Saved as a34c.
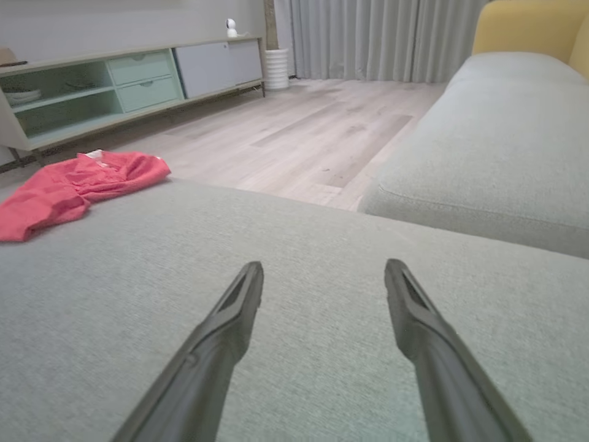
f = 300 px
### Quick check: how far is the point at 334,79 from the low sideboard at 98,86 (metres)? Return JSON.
{"result_m": 2.52}

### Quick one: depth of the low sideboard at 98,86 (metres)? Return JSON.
{"result_m": 1.90}

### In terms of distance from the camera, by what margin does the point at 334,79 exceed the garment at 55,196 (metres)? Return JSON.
{"result_m": 3.23}

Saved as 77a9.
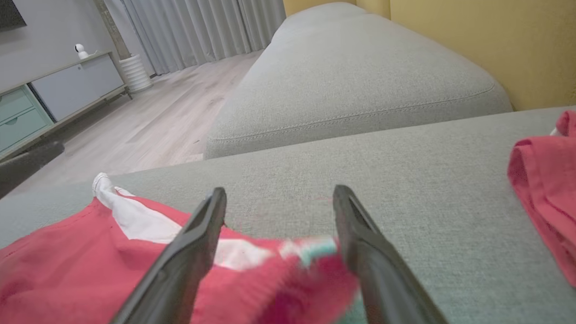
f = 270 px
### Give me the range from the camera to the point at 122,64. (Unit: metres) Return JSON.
{"result_m": 2.82}

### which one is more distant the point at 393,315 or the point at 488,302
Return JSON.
{"result": "point at 488,302"}

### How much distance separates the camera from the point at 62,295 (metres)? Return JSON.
{"result_m": 0.16}

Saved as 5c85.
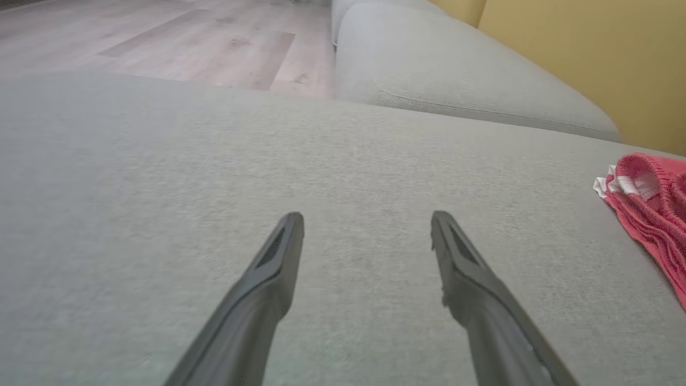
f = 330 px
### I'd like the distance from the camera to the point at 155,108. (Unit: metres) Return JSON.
{"result_m": 0.30}

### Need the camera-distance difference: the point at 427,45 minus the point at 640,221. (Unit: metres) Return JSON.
{"result_m": 0.54}

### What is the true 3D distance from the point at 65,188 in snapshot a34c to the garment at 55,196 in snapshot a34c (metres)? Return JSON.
{"result_m": 0.02}

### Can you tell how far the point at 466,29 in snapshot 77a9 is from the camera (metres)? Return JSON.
{"result_m": 0.60}

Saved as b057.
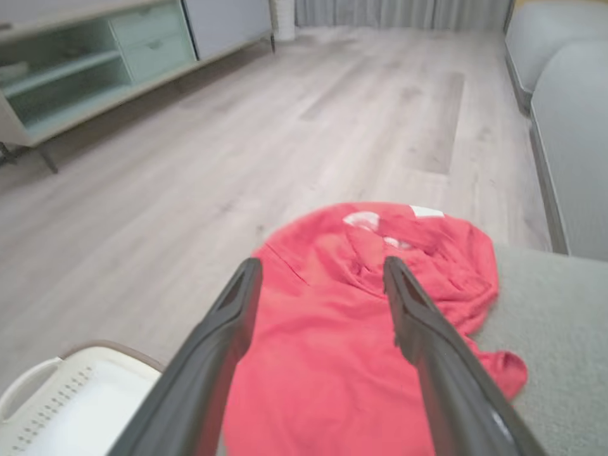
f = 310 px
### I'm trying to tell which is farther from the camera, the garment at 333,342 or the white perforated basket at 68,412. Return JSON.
{"result": "white perforated basket"}

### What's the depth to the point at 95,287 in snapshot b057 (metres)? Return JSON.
{"result_m": 0.82}

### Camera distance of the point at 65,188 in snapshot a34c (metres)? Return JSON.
{"result_m": 0.42}

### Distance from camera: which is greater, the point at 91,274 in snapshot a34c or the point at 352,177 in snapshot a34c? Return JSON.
{"result": "point at 352,177 in snapshot a34c"}

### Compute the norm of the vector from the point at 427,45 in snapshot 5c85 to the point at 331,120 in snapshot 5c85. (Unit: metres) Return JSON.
{"result_m": 0.56}

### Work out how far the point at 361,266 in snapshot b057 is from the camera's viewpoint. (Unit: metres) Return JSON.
{"result_m": 0.29}

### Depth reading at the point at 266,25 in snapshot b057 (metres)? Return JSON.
{"result_m": 2.37}

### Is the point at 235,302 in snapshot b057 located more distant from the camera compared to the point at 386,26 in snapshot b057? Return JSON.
{"result": false}

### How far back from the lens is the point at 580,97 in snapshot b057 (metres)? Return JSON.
{"result_m": 0.76}

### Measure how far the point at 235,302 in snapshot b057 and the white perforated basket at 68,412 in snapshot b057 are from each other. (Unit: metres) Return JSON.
{"result_m": 0.62}

